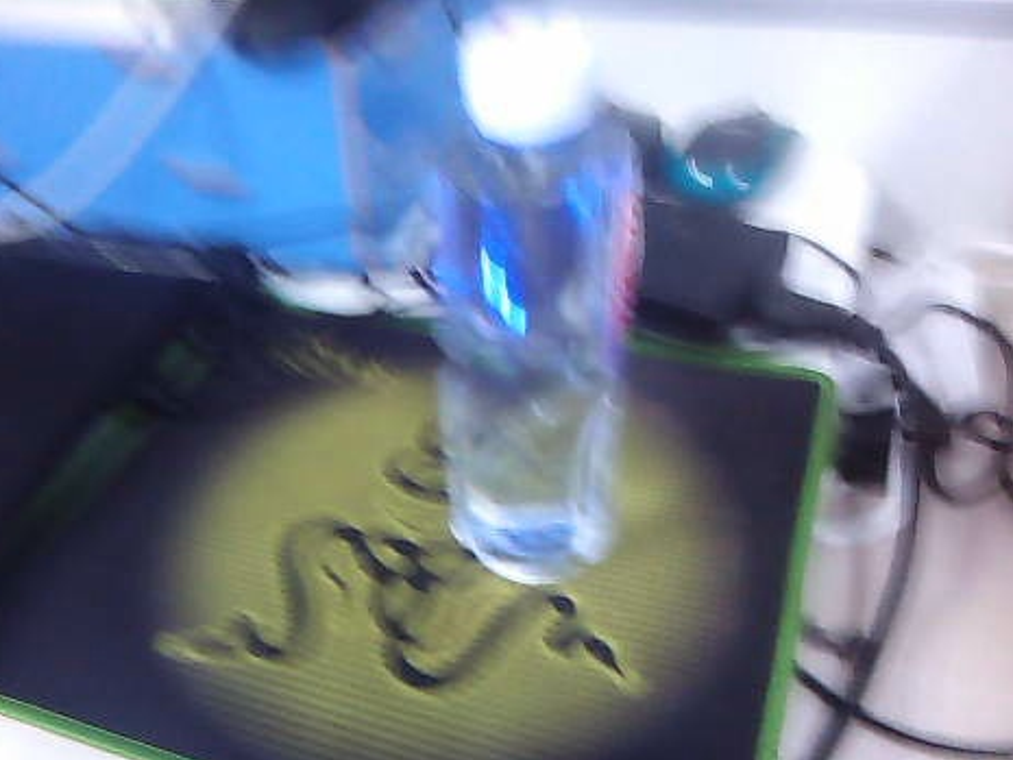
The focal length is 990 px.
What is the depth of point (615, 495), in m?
0.379
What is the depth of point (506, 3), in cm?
60.3
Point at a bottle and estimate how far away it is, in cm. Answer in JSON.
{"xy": [539, 179], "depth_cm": 26.1}
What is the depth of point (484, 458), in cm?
32.9
